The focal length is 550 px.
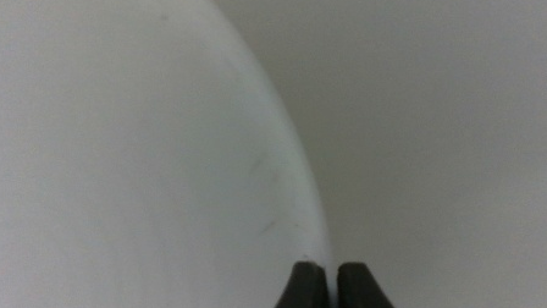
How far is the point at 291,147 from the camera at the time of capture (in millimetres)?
141

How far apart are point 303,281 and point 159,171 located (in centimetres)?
5.4

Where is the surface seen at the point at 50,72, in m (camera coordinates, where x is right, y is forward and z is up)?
(-0.058, 0.146, 0.021)

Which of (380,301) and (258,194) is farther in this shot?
(258,194)

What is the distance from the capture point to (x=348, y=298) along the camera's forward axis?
9.9cm

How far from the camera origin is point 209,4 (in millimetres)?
144

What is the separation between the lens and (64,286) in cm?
15.2

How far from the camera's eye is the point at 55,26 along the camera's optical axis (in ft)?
0.472

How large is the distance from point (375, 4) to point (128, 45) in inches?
2.44

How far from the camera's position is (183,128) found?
13.9 centimetres

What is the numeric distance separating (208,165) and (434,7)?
0.220 ft

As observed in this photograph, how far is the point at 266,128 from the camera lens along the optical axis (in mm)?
138

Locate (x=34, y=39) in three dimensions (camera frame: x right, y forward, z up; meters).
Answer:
(-0.062, 0.146, 0.029)

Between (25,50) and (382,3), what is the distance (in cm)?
9.2

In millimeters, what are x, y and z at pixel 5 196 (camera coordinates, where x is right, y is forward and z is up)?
(-73, 153, -12)

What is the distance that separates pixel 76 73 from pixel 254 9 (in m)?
0.049

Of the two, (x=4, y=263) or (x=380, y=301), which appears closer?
(x=380, y=301)

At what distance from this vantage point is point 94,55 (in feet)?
0.467

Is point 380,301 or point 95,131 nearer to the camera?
point 380,301

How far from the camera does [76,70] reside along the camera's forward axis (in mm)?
144

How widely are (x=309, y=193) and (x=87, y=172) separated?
0.059 meters
